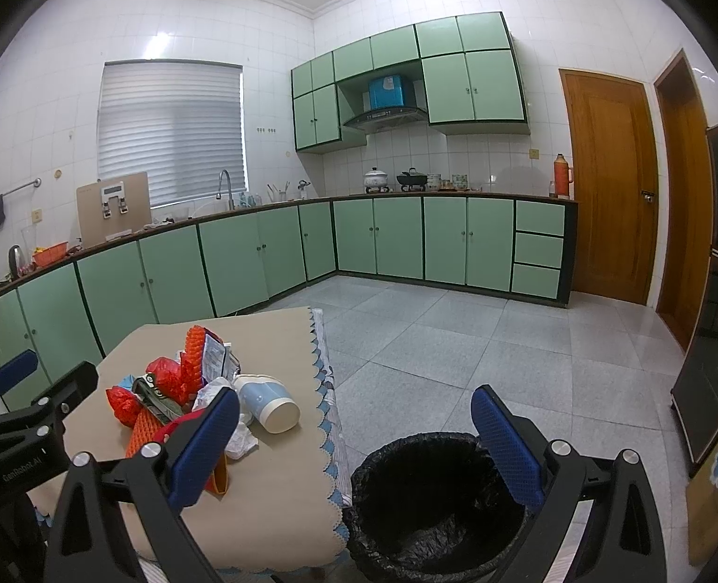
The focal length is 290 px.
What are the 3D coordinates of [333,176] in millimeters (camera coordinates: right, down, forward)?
(-301, -1361, 3220)

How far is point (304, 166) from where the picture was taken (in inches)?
118.78

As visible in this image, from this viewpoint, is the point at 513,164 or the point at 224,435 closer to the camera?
the point at 224,435

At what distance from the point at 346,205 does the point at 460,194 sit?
107.4cm

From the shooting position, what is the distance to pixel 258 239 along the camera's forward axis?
2077 mm

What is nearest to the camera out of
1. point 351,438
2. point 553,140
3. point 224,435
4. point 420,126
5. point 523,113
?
point 224,435

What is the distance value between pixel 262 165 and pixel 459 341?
240.0 centimetres

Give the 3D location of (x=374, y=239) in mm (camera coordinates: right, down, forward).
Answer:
(134, -463, 2545)

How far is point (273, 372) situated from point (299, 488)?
236 millimetres

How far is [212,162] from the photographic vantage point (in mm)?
2136

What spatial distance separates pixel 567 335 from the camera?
138.3 centimetres

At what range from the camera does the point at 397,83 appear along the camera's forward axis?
213.0cm

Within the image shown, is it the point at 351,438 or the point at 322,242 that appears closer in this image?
the point at 351,438

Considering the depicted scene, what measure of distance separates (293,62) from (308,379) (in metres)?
3.60

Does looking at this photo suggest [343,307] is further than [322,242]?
No

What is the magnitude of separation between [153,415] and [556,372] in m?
1.48

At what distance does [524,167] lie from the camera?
80.05 inches

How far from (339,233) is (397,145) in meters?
1.10

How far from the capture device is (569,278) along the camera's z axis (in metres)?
1.64

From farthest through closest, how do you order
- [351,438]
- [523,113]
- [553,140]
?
[553,140], [523,113], [351,438]

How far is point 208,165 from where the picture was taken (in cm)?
211.3

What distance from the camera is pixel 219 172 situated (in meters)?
2.21

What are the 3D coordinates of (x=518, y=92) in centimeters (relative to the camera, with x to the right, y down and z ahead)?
(116.1, -146.8, 148.7)
